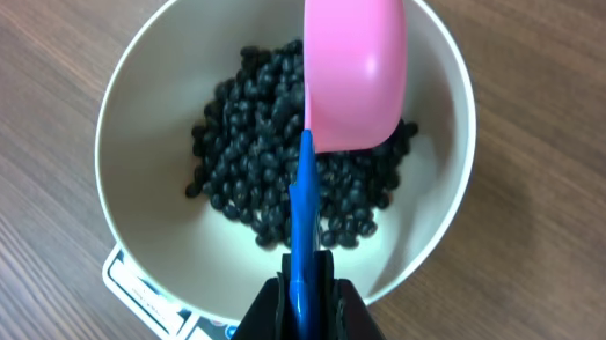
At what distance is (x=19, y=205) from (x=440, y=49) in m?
0.33

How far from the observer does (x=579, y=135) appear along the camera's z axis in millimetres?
228

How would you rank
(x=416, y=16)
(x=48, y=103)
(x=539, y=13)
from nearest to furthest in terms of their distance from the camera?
1. (x=416, y=16)
2. (x=539, y=13)
3. (x=48, y=103)

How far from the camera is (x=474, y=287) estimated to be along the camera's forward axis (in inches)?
8.84

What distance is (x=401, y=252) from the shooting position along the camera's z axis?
0.526 ft

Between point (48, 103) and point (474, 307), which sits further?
point (48, 103)

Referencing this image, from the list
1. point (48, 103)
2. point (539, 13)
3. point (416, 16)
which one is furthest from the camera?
point (48, 103)

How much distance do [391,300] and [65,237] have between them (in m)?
0.24

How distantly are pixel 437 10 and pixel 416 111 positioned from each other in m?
0.11

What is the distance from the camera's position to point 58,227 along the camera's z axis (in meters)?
0.29

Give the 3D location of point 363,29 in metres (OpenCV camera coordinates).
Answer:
(0.020, -0.047, 0.123)

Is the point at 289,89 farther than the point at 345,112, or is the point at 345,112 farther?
the point at 289,89

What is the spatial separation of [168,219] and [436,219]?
13.1cm

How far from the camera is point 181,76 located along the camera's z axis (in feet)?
0.69

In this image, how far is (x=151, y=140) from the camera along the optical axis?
0.20 meters

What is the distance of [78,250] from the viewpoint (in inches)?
11.27

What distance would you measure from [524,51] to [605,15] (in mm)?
56

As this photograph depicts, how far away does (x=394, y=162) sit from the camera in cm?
20.6

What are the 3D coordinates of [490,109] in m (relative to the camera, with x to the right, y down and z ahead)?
(0.123, -0.040, 0.242)

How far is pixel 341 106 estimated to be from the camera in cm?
13.2

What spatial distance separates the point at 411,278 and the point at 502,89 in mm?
137

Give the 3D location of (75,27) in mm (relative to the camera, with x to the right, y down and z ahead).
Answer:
(-200, -127, 330)

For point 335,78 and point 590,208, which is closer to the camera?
point 335,78
